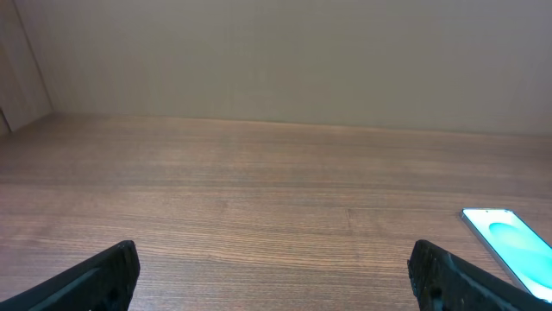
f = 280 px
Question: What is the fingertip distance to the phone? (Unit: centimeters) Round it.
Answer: About 37 cm.

